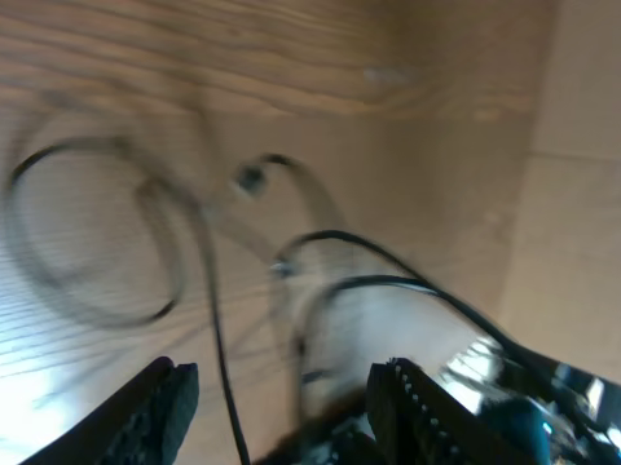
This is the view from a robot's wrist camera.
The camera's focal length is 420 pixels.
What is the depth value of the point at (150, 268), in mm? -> It's roughly 321 millimetres from the lens.
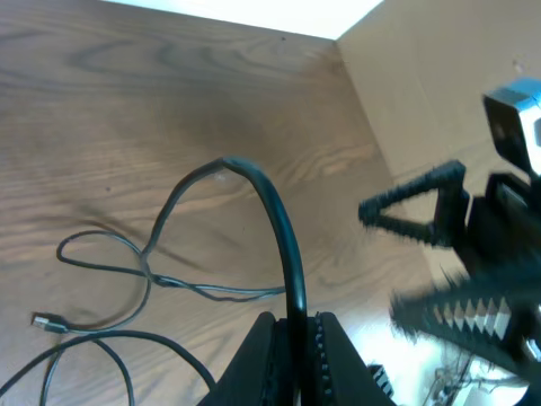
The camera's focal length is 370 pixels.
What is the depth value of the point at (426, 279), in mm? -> It's roughly 929 millimetres from the lens.
